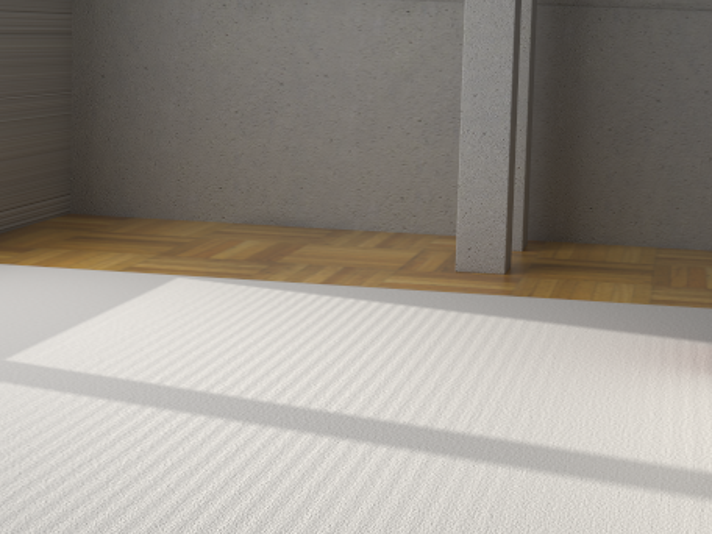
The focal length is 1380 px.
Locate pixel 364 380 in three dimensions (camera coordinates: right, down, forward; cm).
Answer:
(3, 31, 380)

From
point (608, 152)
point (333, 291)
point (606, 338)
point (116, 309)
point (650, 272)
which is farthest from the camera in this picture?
point (608, 152)

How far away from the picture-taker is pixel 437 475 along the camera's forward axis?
3013mm

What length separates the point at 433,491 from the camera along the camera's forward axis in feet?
9.55

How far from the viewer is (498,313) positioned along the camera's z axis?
4714 millimetres

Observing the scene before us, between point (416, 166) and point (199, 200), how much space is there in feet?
3.51

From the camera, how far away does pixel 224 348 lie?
414 cm

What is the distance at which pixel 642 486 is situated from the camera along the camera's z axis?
2.95m

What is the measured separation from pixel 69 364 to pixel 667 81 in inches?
129

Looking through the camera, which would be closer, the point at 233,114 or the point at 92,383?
the point at 92,383

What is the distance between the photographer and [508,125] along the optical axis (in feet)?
17.5

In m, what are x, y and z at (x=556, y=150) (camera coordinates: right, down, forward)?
(0.92, -0.53, 6.27)

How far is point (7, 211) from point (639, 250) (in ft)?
9.19

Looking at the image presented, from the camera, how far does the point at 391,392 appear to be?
3.68 metres

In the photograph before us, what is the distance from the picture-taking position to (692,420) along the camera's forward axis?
136 inches

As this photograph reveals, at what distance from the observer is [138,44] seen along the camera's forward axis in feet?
21.8

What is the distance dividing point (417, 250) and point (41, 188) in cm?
182

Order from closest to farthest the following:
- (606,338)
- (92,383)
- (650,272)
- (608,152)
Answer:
(92,383)
(606,338)
(650,272)
(608,152)

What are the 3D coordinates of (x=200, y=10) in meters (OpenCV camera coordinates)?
(-0.73, -1.21, 6.55)

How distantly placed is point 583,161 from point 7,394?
3.34 m

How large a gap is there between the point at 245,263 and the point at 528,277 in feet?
3.70

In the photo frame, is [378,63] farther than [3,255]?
Yes

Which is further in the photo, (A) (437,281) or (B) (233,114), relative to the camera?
(B) (233,114)
